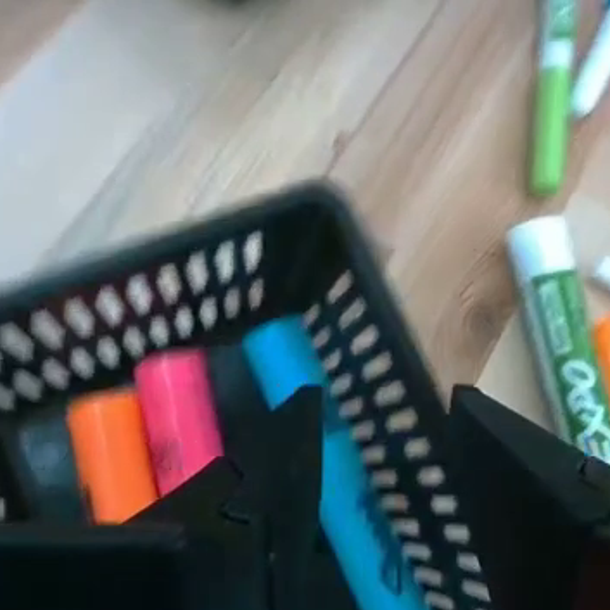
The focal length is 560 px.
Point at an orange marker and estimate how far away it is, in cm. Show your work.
Pixel: (102, 420)
Edge pixels: (76, 464), (147, 449)
Span in pixels = sqrt((147 - 76)**2 + (464 - 449)**2) = 73 px
True span ~ 1.7 cm
Distance = focal length * true span / span in pixels = 560 * 1.7 / 73 = 13.0 cm
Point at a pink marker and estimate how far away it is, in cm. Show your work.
Pixel: (171, 377)
Edge pixels: (145, 427), (215, 413)
Span in pixels = sqrt((215 - 145)**2 + (427 - 413)**2) = 71 px
True span ~ 1.7 cm
Distance = focal length * true span / span in pixels = 560 * 1.7 / 71 = 13.4 cm
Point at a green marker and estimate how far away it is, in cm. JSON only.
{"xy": [555, 54], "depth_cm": 20.0}
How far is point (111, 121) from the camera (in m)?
0.17
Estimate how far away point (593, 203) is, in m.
0.20
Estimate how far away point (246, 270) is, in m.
0.14
